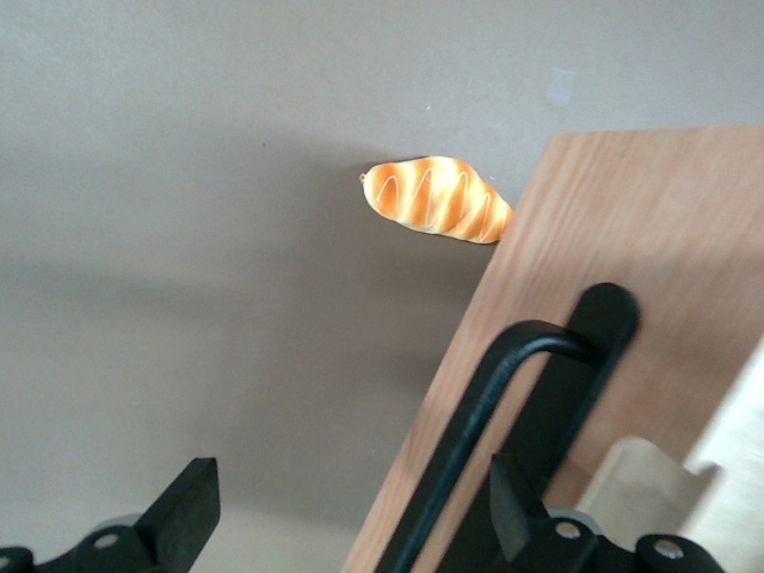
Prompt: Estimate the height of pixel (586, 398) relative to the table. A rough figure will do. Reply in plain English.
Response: It's 266 mm up.

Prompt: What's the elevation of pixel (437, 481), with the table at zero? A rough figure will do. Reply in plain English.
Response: It's 263 mm up.

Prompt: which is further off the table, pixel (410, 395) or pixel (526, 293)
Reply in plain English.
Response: Pixel (526, 293) is higher.

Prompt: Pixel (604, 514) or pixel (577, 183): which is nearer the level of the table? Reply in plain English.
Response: Pixel (577, 183) is lower.

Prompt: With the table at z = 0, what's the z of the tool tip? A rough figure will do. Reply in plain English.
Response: The tips are 250 mm up.

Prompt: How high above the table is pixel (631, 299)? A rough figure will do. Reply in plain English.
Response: It's 259 mm up.

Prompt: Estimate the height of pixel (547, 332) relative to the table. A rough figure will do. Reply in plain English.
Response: Its height is 258 mm.

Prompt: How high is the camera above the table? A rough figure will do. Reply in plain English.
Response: The camera is at 390 mm.

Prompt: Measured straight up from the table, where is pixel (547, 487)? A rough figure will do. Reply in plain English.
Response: Its height is 267 mm.

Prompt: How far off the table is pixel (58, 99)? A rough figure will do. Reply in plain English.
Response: Its height is 0 mm.

